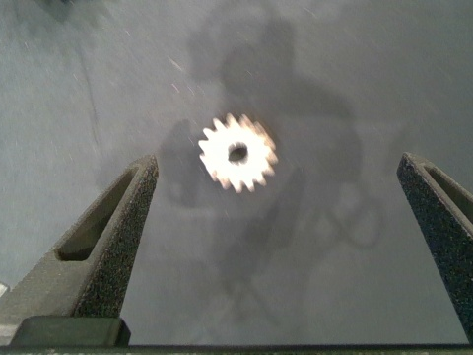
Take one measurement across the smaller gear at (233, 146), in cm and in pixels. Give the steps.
Actual span ≈ 4.7 cm
Edge pixels: (214, 118), (258, 183)
Span in pixels = √((258 − 214)² + (183 − 118)²) = 78 px
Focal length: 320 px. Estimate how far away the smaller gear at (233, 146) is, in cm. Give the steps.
Distance = focal length × actual span / span in pixels = 320 × 4.7 / 78 = 19.3 cm
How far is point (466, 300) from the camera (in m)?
0.086
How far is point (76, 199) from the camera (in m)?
0.229
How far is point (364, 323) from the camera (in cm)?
27.1
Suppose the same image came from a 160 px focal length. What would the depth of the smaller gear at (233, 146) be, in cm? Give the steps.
Distance = focal length × actual span / span in pixels = 160 × 4.7 / 78 = 9.6 cm
